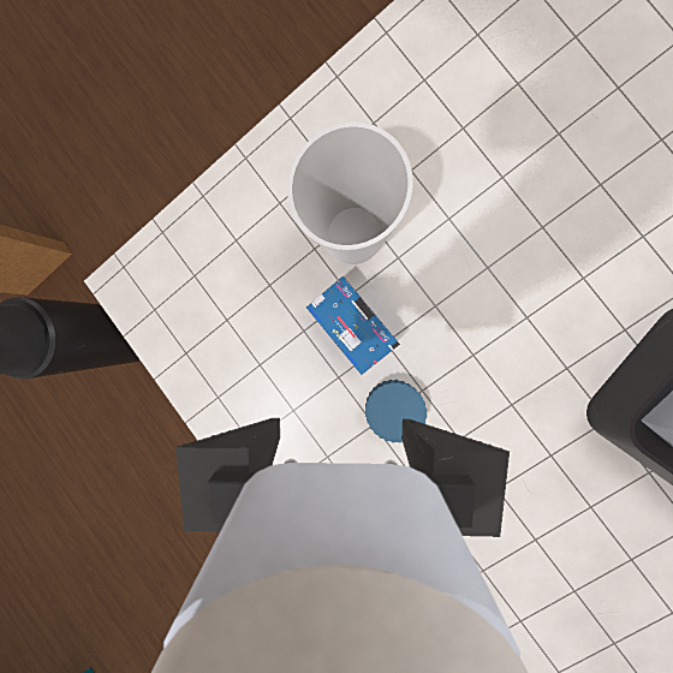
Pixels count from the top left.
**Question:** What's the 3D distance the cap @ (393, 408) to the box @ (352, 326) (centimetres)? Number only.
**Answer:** 8.6

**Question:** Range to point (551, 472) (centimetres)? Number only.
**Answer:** 24.6

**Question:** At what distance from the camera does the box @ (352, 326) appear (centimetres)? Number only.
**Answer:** 23.4

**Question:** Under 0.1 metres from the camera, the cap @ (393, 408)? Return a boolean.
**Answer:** False

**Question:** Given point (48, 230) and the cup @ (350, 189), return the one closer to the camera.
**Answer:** cup @ (350, 189)

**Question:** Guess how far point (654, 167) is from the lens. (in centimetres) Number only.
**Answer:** 22.8

